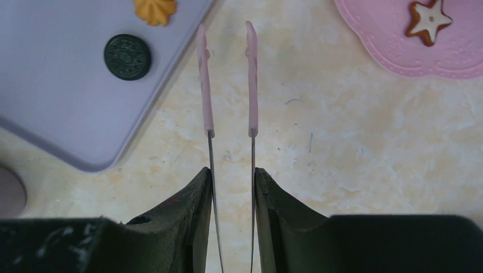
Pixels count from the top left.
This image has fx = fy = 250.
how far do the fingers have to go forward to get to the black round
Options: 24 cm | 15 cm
15 cm
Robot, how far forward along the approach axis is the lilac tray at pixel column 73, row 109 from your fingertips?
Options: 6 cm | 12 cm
12 cm
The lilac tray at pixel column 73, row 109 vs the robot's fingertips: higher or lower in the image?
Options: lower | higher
higher
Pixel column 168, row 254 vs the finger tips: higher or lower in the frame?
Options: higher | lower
lower
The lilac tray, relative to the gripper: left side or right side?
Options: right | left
left
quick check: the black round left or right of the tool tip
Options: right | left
left
